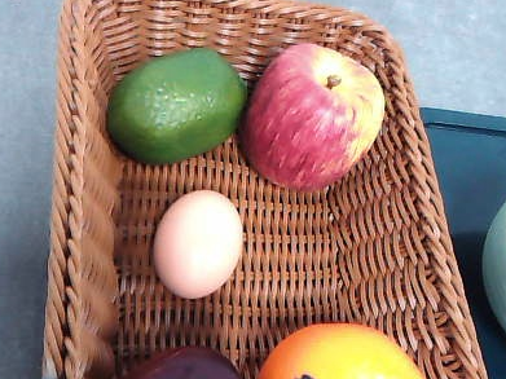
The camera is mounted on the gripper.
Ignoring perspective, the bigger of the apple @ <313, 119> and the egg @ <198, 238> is the apple.
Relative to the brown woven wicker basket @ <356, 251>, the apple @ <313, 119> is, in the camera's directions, 3 cm left, 7 cm up and 4 cm back.
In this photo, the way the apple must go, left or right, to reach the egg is left.
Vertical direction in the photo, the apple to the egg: down.
